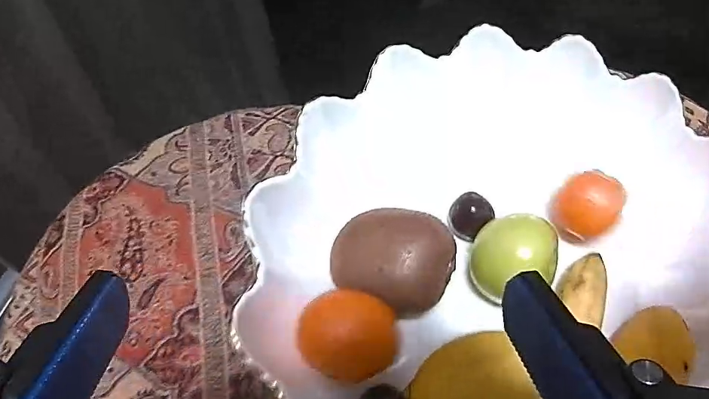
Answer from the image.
After a horizontal flip of this frame, like a selfie preview, where would the lemon appear: right or left?
Left.
Is it wrong to say that the green apple sits left of the brown kiwi from the camera's point of view?
Yes.
After a pan to centre the green apple that goes twice as far as needed, on which side of centre does the green apple end up, right or left?
Left.
